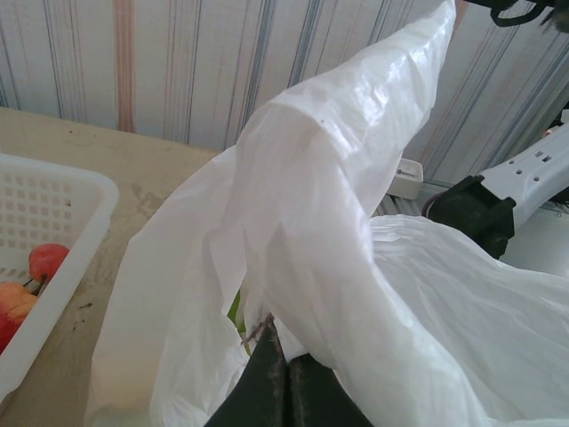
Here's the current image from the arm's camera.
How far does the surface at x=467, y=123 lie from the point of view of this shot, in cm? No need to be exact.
68 cm.
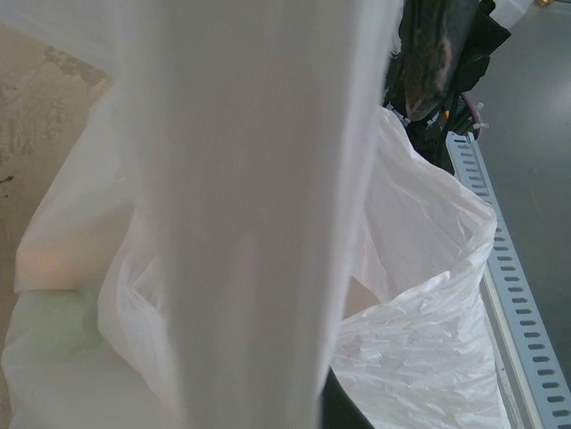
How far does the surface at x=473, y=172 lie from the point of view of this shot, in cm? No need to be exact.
41 cm.
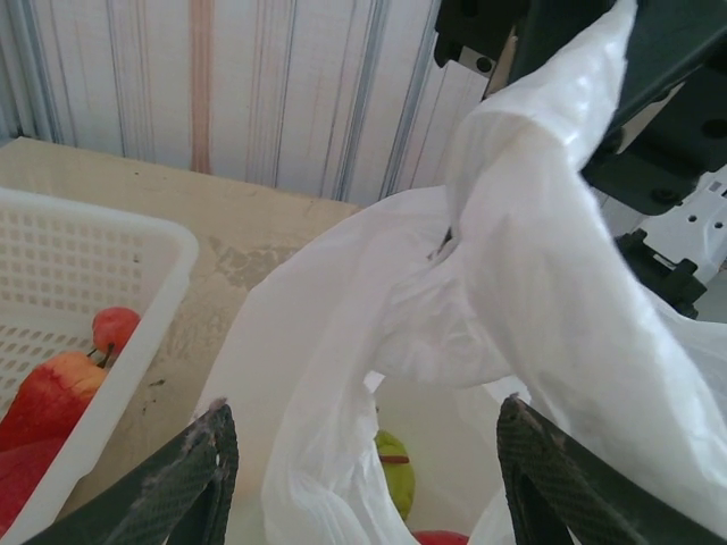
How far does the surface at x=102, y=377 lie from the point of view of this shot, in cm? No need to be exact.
29 cm.
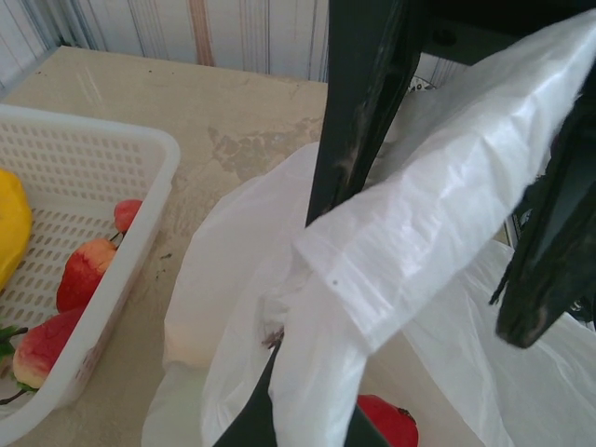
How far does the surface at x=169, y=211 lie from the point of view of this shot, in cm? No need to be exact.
42 cm.
